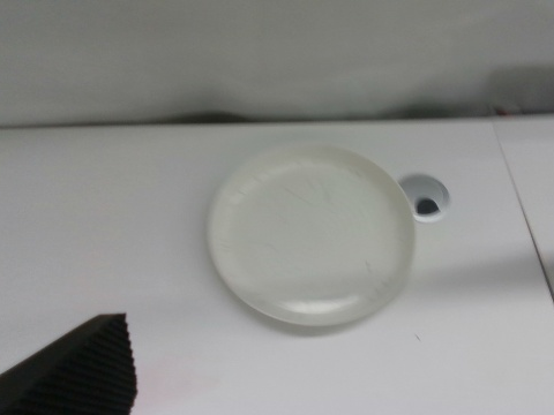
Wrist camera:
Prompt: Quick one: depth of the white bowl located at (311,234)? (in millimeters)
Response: 473

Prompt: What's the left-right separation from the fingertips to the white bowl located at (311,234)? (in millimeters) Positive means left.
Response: +24

